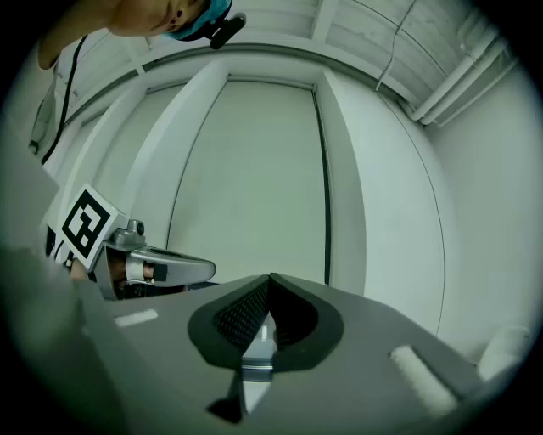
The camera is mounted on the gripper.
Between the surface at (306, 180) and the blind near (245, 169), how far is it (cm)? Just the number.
30.0
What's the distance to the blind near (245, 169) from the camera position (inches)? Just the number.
22.7
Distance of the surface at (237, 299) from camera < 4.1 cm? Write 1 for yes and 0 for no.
0
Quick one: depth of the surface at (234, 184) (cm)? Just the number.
55.3
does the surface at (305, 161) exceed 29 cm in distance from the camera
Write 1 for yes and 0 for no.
1
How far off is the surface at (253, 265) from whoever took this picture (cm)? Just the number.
50.1
